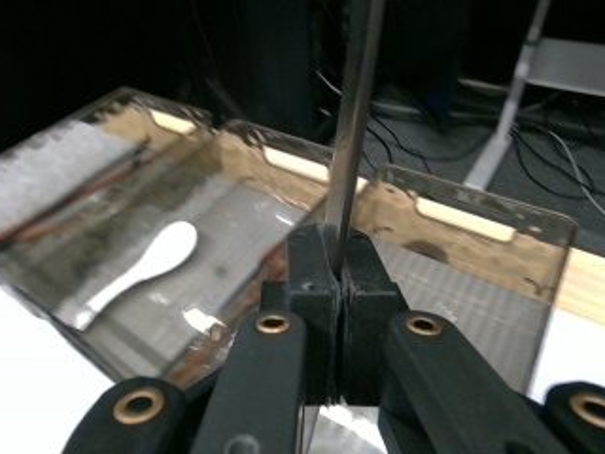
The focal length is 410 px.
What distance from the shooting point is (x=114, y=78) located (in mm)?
1226

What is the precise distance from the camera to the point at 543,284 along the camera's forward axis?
34.3 centimetres

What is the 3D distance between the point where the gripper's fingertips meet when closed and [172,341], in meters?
0.266

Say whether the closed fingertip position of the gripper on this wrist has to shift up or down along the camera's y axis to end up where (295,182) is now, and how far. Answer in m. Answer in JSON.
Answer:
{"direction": "up", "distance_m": 0.054}

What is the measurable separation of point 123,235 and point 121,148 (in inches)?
7.53

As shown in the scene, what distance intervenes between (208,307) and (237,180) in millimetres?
174

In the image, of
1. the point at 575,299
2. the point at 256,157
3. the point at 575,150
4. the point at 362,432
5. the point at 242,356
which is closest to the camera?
the point at 242,356

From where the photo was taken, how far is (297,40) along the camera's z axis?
1.358m

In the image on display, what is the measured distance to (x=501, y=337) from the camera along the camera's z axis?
1.057 ft

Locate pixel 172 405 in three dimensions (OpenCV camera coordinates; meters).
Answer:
(-0.018, 0.024, 0.055)

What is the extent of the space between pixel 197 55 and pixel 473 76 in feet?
3.917

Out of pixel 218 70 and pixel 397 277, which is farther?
pixel 218 70

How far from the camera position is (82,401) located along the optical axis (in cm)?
30.7

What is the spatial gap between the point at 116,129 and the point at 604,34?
1.567 m

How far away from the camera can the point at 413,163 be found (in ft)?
5.105

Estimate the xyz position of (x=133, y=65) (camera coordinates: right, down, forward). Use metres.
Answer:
(-0.545, -0.521, 1.295)

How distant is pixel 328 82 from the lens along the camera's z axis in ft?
5.121

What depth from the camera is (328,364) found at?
0.258ft

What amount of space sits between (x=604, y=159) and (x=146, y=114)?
62.88 inches

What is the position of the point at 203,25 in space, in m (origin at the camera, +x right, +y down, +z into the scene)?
(-0.345, -0.699, 1.407)

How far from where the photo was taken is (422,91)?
1.590 m

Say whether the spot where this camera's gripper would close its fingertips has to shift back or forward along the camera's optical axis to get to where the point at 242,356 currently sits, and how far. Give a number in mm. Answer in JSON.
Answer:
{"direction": "back", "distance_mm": 51}

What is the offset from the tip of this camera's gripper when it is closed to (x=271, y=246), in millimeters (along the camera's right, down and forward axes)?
(-34, 13, 291)

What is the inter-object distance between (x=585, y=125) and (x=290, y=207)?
1.627 m

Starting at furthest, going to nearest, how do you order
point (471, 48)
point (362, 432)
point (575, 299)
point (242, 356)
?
point (471, 48) > point (575, 299) > point (362, 432) > point (242, 356)

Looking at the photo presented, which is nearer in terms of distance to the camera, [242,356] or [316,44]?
[242,356]

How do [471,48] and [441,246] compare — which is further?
[471,48]
